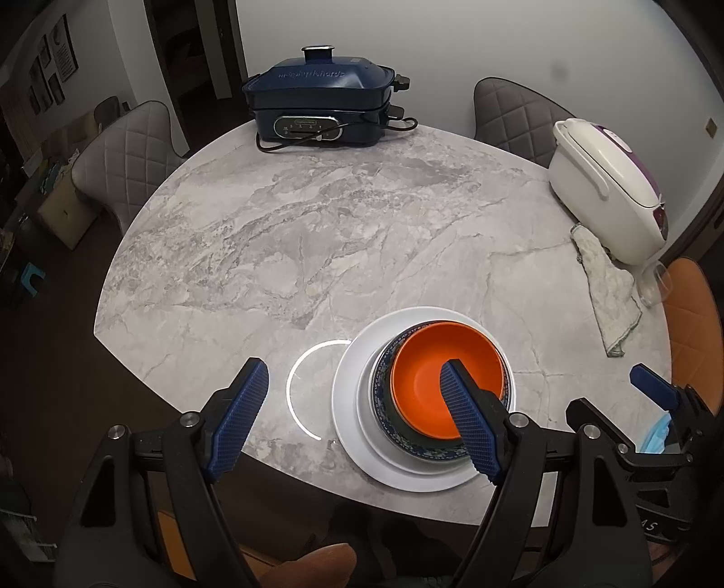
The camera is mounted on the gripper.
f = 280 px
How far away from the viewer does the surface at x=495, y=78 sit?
0.677 m.
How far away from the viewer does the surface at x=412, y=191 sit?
0.494 m.
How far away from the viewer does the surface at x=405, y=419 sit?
0.227 m.
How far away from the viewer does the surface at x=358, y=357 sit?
0.323 m.
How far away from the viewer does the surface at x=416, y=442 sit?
0.239 m.
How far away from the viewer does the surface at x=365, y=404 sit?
0.288 m.
